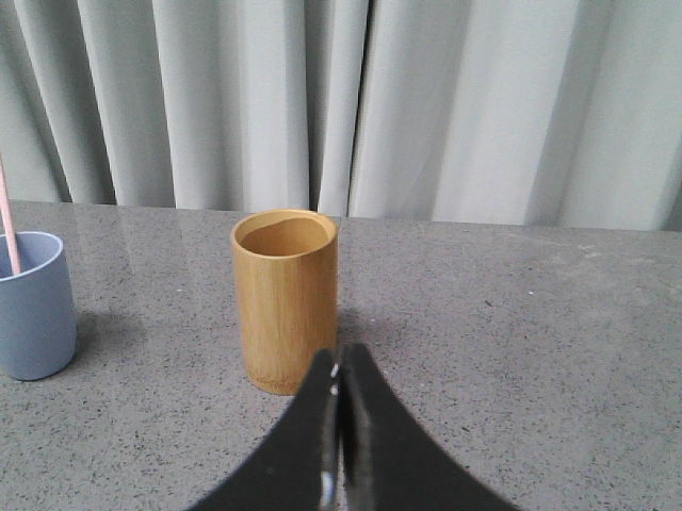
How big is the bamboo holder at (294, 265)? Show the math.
Real size ≈ 14.6 cm
Edge pixels: (284, 210), (284, 393)
Apparent size = 393 - 210 = 183 px
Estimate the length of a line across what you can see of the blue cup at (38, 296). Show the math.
Real size ≈ 11.9 cm
Edge pixels: (38, 232), (38, 378)
Apparent size = 378 - 232 = 146 px
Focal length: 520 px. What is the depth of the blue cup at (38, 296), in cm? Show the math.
Depth = focal length × real size / apparent size = 520 × 11.9 / 146 = 42.4 cm
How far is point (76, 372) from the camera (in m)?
0.440
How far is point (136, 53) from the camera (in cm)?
67.3
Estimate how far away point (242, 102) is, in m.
0.678
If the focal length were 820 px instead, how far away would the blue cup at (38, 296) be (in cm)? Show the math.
Depth = focal length × real size / apparent size = 820 × 11.9 / 146 = 66.8 cm
